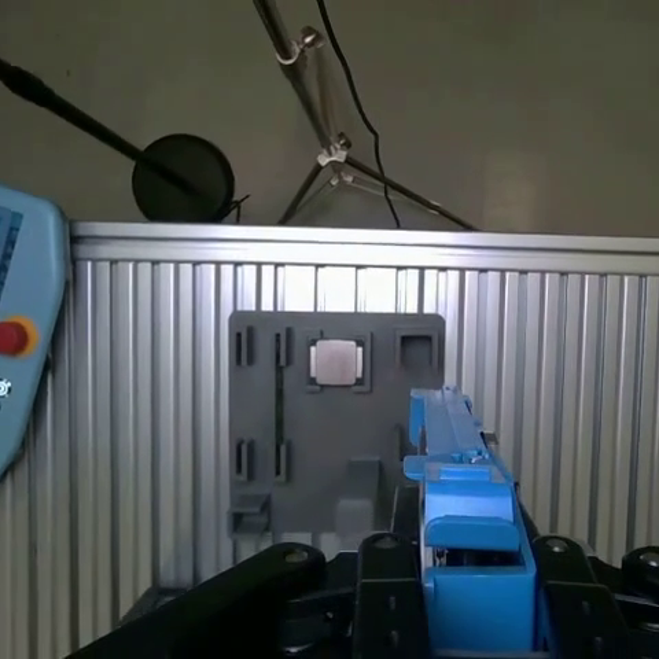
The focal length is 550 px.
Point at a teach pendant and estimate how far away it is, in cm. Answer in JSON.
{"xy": [3, 359], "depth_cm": 48.1}
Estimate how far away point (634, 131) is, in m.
1.34
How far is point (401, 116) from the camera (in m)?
1.31
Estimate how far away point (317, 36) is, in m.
0.61
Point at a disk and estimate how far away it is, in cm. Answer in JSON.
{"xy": [338, 363], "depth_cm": 51.1}
